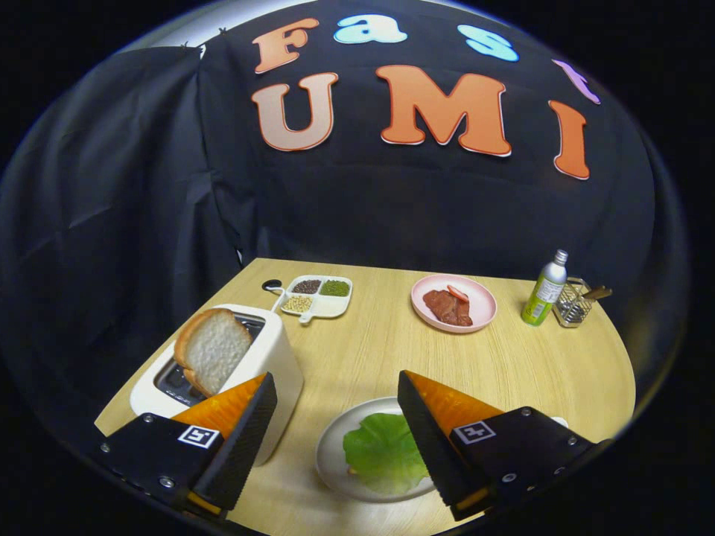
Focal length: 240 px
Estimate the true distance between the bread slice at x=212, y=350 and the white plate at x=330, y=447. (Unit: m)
around 0.202m
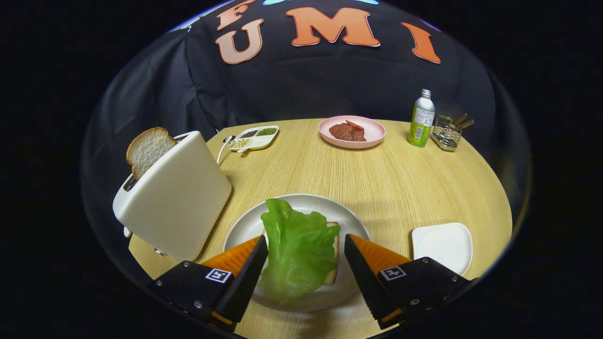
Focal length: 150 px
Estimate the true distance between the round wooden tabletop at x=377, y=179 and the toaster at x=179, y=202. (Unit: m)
around 0.346m
